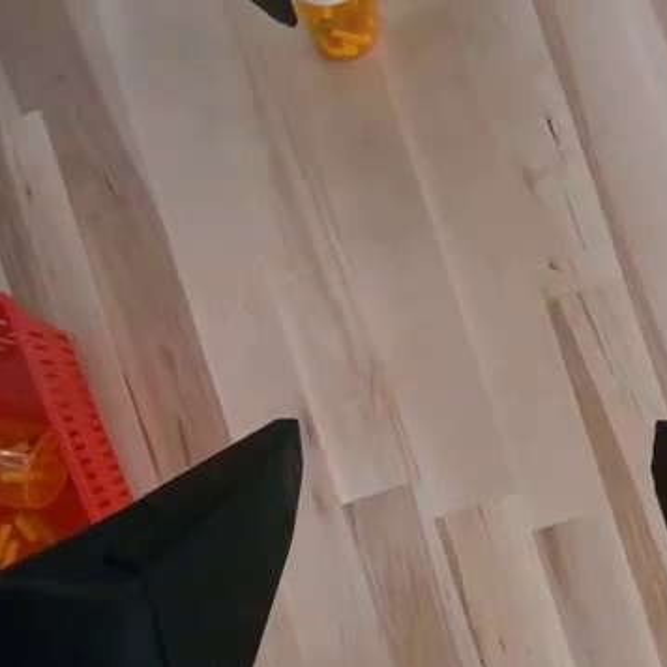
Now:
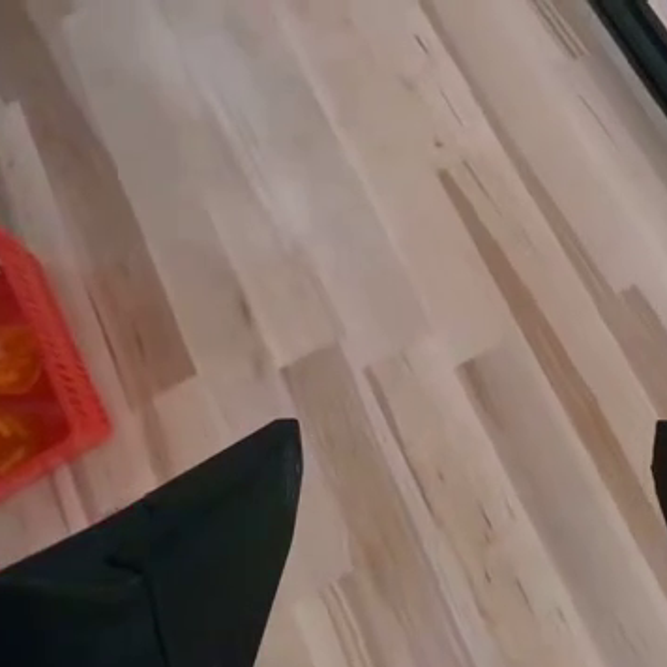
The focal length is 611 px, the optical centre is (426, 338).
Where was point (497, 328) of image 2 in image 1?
[585, 496]
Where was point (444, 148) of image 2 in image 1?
[559, 272]
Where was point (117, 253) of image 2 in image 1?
[161, 336]
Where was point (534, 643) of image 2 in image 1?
out of view
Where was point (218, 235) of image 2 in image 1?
[283, 334]
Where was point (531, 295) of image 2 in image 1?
[627, 464]
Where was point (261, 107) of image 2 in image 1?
[347, 176]
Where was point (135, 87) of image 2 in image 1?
[191, 117]
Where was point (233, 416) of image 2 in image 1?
hidden
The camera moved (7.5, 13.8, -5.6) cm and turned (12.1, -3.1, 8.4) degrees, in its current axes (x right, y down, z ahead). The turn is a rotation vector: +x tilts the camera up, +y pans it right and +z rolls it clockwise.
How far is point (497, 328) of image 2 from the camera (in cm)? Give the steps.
In image 1: (585, 496)
Lens distortion: small
Without the rotation = (585, 496) rotated by (-12.1, 3.1, -8.4) degrees = (669, 617)
Shift in y = 617 − 328 = 289 px
Pixels from centre = 617 − 338 = 279 px
Depth = (focal length × move down − pixels from centre × move ahead) / shift = (611 × 13.8 − 279 × (-5.6)) / 289 = (8431.8 − (-1562.4)) / 289 = 9994.2 / 289 = 34.6 cm
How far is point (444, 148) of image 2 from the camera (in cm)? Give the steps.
In image 1: (559, 272)
Lens distortion: small
Without the rotation = (559, 272) rotated by (-12.1, 3.1, -8.4) degrees = (592, 380)
Shift in y = 380 − 148 = 232 px
Pixels from centre = 380 − 338 = 42 px
Depth = (focal length × move down − pixels from centre × move ahead) / shift = (611 × 13.8 − 42 × (-5.6)) / 232 = (8431.8 − (-235.2)) / 232 = 8667 / 232 = 37.4 cm
